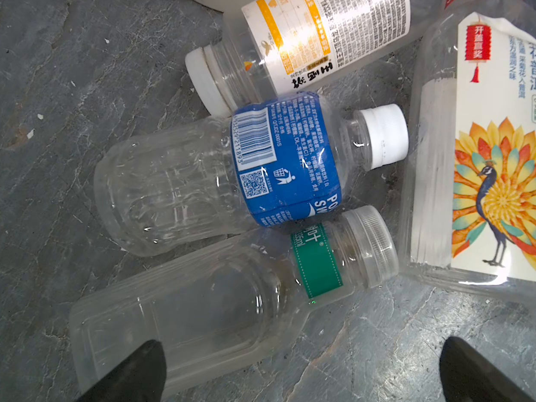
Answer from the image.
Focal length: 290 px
Which is horizontally closer to the image's right edge, the blue-labelled bottle located at (213, 176) or the sunflower-label bottle located at (473, 223)?
=> the sunflower-label bottle
If the sunflower-label bottle located at (473, 223) were nudged slightly to the right from the camera's view, would the sunflower-label bottle located at (473, 223) and the blue-labelled bottle located at (213, 176) end up closer together or further apart?
=> further apart
